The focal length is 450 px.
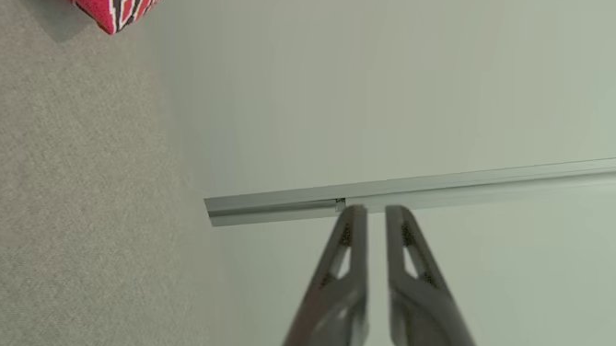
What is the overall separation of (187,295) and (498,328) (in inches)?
26.87

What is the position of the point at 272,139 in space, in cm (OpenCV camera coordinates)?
(-5.1, -4.9, 69.7)

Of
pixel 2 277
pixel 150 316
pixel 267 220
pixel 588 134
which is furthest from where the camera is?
pixel 267 220

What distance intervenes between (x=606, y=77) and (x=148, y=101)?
59.2 centimetres

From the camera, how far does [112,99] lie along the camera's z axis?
0.31 m

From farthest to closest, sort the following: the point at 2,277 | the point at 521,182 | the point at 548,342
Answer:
the point at 548,342, the point at 521,182, the point at 2,277

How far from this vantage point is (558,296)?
31.44 inches

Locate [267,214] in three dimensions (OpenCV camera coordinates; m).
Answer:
(-0.062, 0.068, 0.763)

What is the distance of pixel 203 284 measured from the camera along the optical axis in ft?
1.40

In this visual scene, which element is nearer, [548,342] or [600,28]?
[600,28]

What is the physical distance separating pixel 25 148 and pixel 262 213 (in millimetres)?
546

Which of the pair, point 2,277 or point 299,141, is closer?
point 2,277

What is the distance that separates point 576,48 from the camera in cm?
57.7

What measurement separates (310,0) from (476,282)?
556 mm

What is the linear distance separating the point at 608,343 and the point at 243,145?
81.9 cm

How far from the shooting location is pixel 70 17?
0.884 ft

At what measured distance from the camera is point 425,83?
0.63 meters

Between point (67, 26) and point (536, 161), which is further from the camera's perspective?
point (536, 161)

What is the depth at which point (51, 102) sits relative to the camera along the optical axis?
0.810ft

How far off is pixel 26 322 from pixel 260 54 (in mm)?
474

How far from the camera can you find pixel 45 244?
0.23 meters

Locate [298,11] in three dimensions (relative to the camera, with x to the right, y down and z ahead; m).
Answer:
(-0.011, -0.210, 0.600)

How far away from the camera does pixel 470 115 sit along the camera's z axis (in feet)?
2.10
